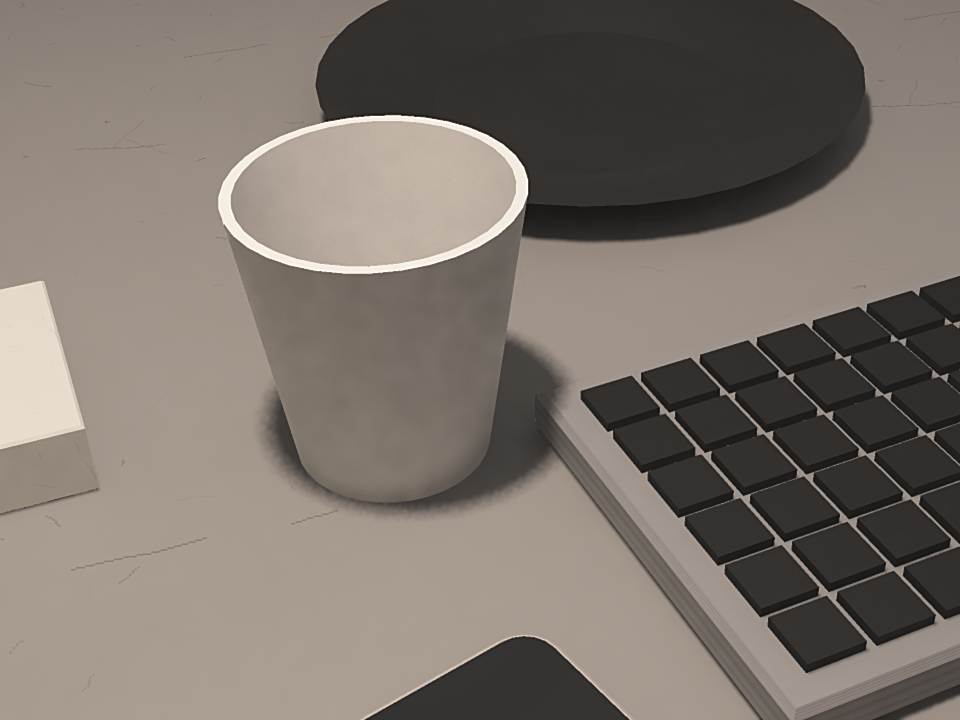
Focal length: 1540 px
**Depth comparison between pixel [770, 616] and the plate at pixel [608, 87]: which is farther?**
My answer is the plate at pixel [608, 87].

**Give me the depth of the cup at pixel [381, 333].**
About 0.372 meters.

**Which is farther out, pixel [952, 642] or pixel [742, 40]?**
Pixel [742, 40] is the farther one.

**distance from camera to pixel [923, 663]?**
Around 0.348 meters.

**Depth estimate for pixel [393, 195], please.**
I'd estimate 0.429 meters.

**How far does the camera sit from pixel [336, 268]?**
Looks like 0.360 meters.

